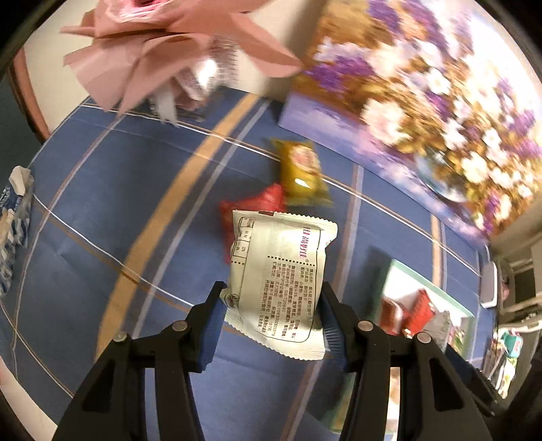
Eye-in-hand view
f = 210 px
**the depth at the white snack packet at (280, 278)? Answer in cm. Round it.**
About 10 cm.

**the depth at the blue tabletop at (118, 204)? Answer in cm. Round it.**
About 22 cm.

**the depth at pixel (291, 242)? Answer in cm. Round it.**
About 11 cm.

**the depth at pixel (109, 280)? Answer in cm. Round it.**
About 18 cm.

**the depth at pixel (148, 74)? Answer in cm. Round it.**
About 15 cm.

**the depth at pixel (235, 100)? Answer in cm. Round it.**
About 34 cm.

